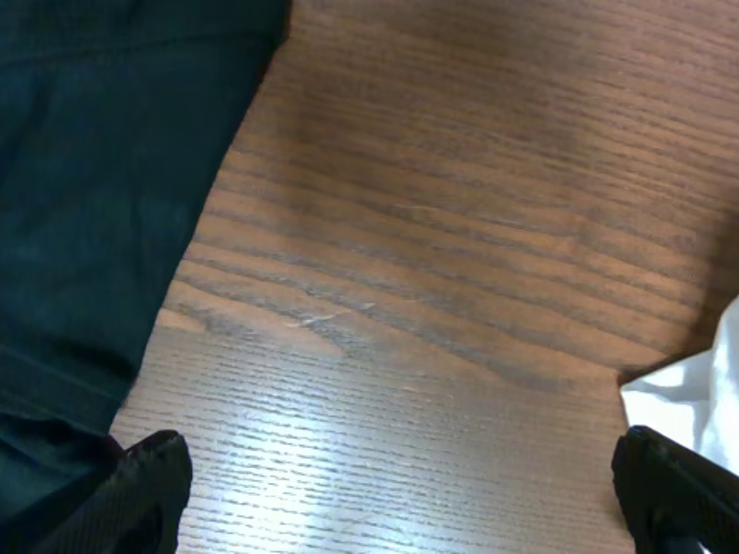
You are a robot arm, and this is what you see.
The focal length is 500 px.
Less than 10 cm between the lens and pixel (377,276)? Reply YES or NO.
NO
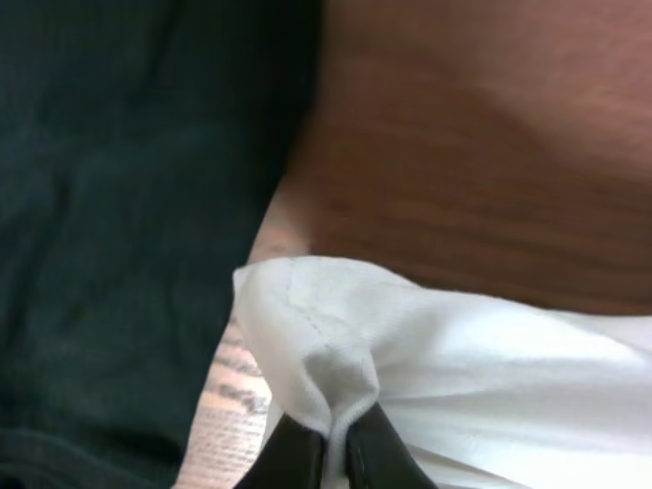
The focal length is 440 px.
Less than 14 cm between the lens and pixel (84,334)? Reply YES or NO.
NO
